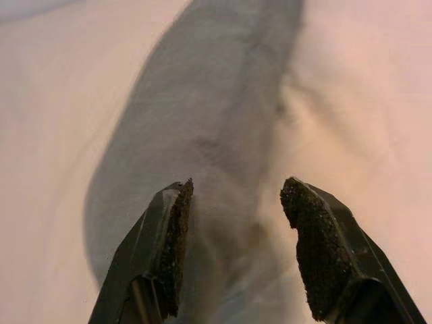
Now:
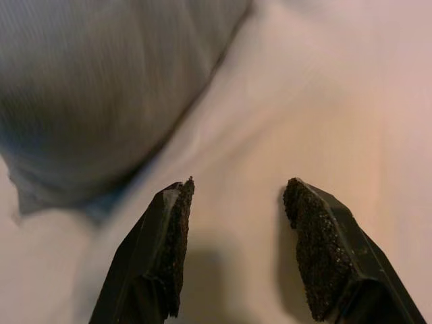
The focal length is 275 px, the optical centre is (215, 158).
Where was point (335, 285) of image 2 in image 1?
on the gripper
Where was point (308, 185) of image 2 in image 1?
on the gripper
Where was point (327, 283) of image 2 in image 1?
on the gripper
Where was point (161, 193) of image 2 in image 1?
on the gripper
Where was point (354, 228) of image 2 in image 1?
on the gripper
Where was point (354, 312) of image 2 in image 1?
on the gripper
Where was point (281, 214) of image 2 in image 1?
moved
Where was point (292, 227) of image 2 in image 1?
on the gripper
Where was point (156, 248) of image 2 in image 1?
on the gripper
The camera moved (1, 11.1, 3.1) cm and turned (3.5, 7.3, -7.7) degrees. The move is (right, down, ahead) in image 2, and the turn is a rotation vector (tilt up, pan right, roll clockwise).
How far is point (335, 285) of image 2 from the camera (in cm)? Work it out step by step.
Same point in image 1: it moves with the camera, so can't triangulate
Depth ≈ 6.9 cm
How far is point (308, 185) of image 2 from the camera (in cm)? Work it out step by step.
Same point in image 1: it moves with the camera, so can't triangulate
Depth ≈ 10.2 cm
